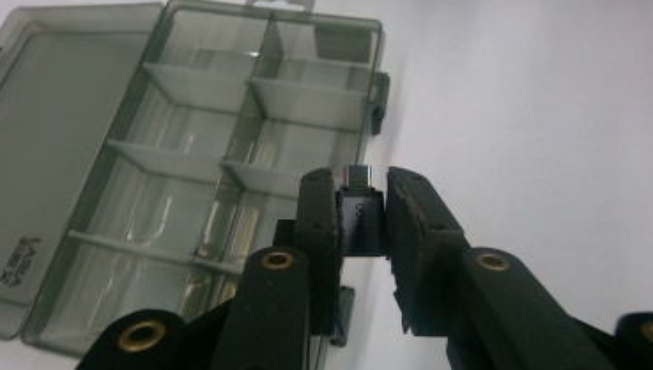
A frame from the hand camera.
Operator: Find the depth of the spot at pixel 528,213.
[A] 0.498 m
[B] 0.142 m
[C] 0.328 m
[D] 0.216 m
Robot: D
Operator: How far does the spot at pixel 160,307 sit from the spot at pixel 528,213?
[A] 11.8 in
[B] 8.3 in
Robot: B
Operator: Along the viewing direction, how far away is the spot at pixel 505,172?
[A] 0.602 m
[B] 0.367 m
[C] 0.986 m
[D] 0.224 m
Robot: D
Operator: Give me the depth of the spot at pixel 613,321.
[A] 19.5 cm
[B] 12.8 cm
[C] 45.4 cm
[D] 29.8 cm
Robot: A
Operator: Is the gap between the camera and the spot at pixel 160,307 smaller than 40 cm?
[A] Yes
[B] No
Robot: A
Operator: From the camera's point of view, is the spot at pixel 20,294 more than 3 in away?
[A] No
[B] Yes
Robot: B
